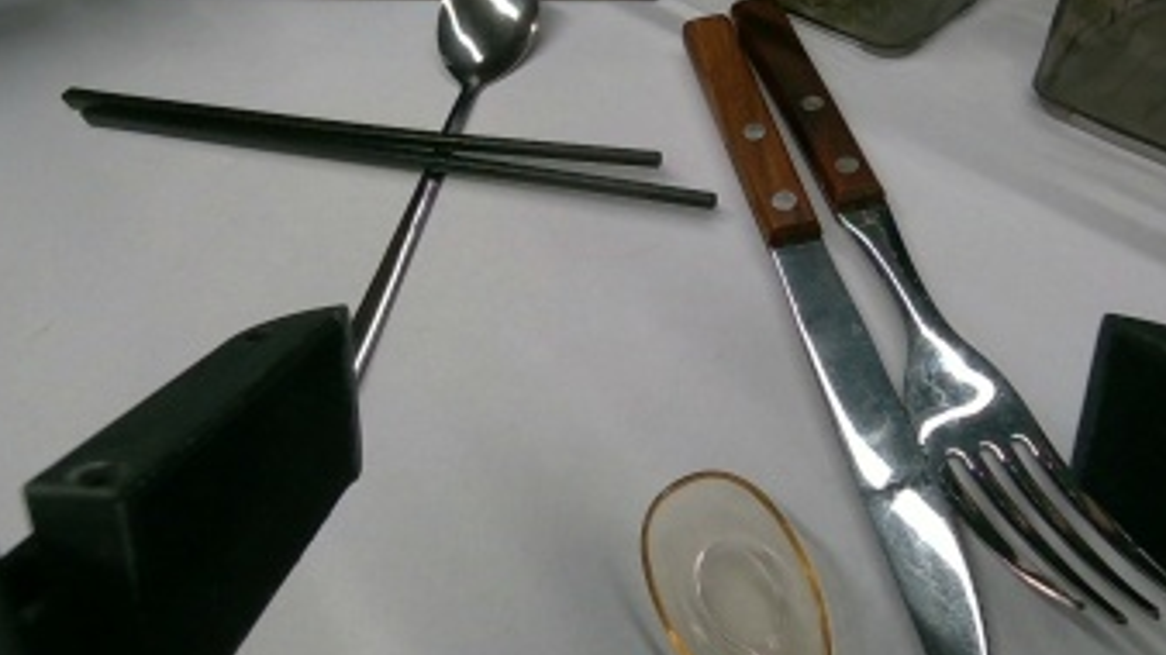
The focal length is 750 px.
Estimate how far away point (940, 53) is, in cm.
22.5
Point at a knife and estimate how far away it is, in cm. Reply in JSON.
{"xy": [905, 501], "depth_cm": 13.6}
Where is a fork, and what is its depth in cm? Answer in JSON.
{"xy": [991, 453], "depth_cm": 14.0}
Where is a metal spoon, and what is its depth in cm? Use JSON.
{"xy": [495, 1], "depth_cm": 25.4}
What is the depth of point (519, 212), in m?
0.206
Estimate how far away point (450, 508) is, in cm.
15.1
